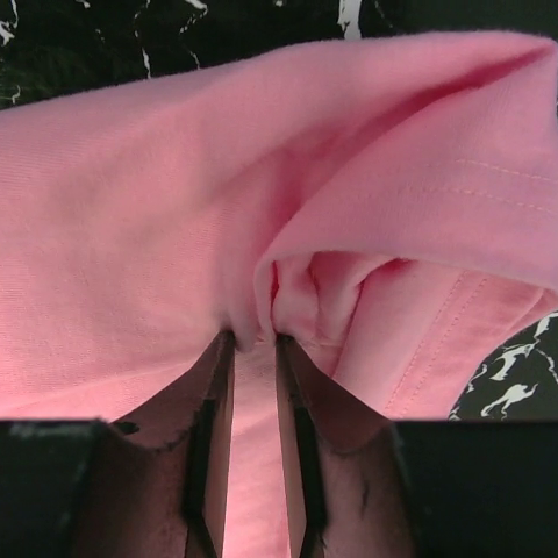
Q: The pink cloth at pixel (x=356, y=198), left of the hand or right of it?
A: right
